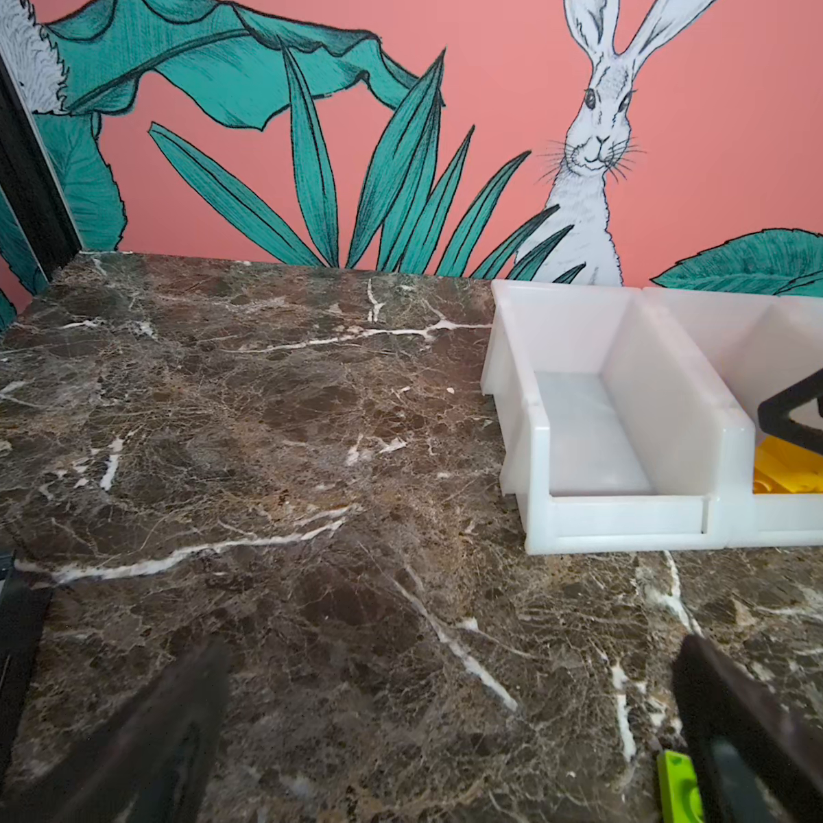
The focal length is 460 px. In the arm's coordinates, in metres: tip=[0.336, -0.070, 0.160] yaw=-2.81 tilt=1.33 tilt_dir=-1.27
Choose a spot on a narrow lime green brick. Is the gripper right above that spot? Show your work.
Narrow lime green brick: at (680, 798)
Going straight down, the gripper lands at: (398, 821)
Gap right in the picture ≈ 0.119 m
Gap up in the picture ≈ 0.005 m
Picture right, in the arm's axes = (cos(yaw), sin(yaw)) = (cos(-2.81), sin(-2.81)) = (-0.946, -0.326)
Picture up, in the arm's axes = (-sin(yaw), cos(yaw)) = (0.326, -0.946)
Move = gap right · picture right + gap up · picture up = 0.119 · (-0.946, -0.326) + 0.005 · (0.326, -0.946) = (-0.111, -0.044) m
New position = tip + move = (0.336, -0.070) + (-0.111, -0.044) = (0.225, -0.114) m
Distance to move = √((-0.111)² + (-0.044)²) = 0.119 m
Lined up (within 0.02 m)? 0.119 ≥ 0.02, so no
